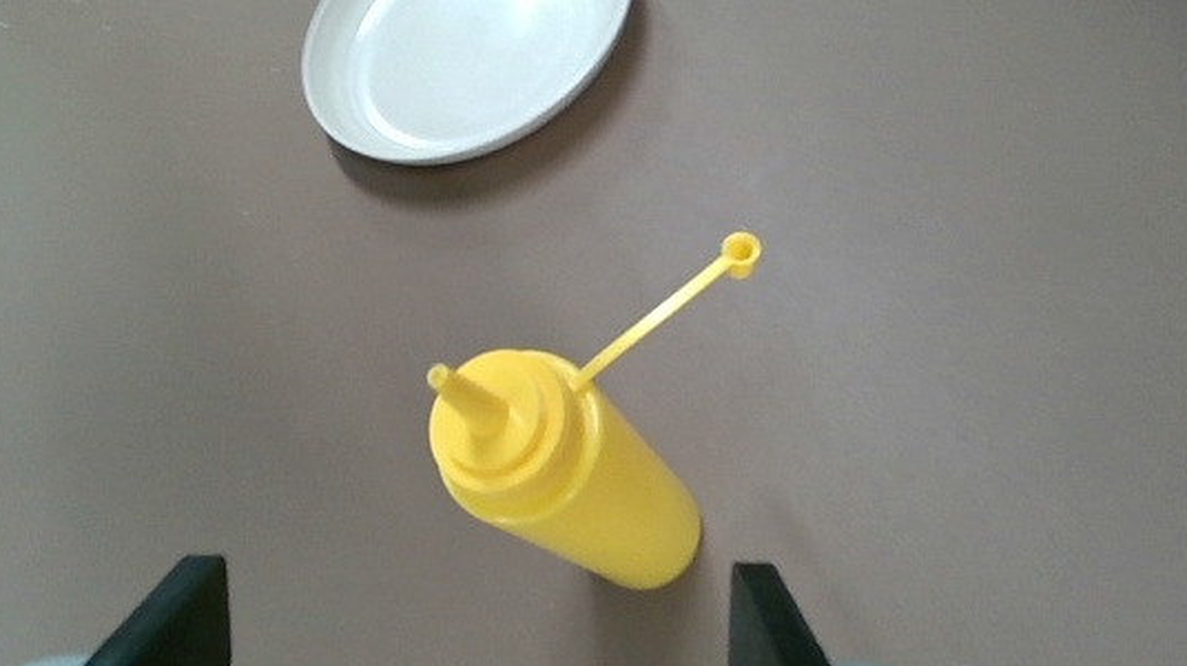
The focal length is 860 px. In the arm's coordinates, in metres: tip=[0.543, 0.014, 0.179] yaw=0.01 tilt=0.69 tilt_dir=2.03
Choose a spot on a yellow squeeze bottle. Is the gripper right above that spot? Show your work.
Yellow squeeze bottle: at (541, 459)
Where the gripper would land: (680, 645)
Error right in the picture ≈ 0.000 m
Error up in the picture ≈ 0.032 m
Picture right, in the arm's axes = (cos(yaw), sin(yaw)) = (cos(0.01), sin(0.01)) = (1.000, 0.010)
Picture up, in the arm's axes = (-sin(yaw), cos(yaw)) = (-0.010, 1.000)
Move = error right · picture right + error up · picture up = 0.000 · (1.000, 0.010) + 0.032 · (-0.010, 1.000) = (0.000, 0.032) m
Target = tip + move = (0.543, 0.014) + (0.000, 0.032) = (0.543, 0.046) m
Distance to move = √(0.000² + 0.032²) = 0.032 m
Lined up (within 0.02 m)? 0.032 ≥ 0.02, so no
